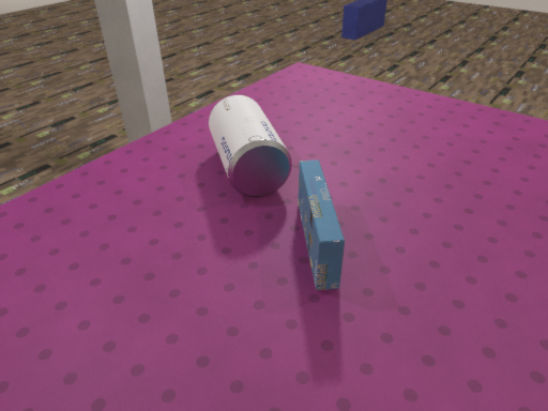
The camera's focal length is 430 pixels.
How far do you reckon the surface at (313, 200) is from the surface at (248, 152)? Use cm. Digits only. 9
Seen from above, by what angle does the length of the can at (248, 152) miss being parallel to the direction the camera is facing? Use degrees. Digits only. 16
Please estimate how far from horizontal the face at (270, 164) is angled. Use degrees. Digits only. 90
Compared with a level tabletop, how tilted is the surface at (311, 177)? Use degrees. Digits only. 0
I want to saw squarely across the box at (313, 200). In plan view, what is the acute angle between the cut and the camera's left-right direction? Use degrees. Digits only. 4
